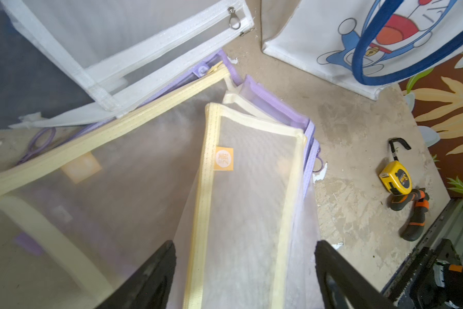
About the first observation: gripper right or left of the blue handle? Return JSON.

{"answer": "left"}

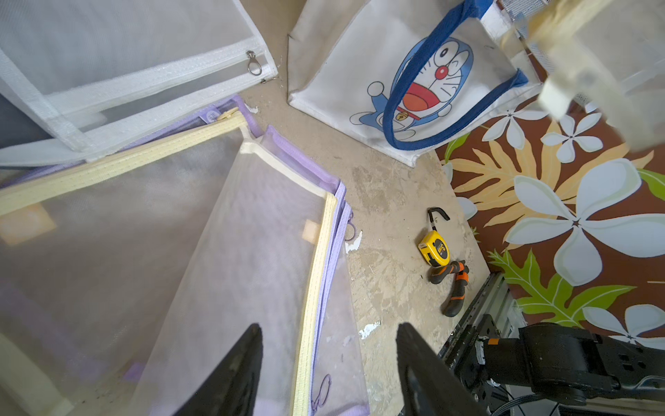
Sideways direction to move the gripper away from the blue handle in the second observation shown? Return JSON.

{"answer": "left"}

